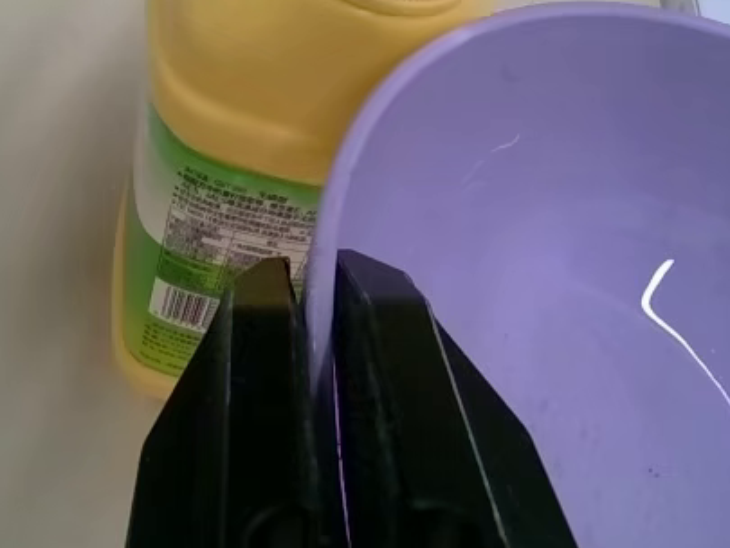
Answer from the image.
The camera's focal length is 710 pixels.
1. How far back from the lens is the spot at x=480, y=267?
About 142 mm from the camera.
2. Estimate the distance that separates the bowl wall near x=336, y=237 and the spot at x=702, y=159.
About 95 mm, straight-line.
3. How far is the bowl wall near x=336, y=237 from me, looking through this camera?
About 85 mm from the camera.
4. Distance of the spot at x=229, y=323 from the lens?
Somewhere near 73 mm.
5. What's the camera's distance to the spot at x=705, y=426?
151 mm or so.
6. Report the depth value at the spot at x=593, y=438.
Depth: 142 mm.
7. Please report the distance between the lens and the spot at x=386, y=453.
Its depth is about 64 mm.
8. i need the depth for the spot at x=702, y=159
Looks like 147 mm.
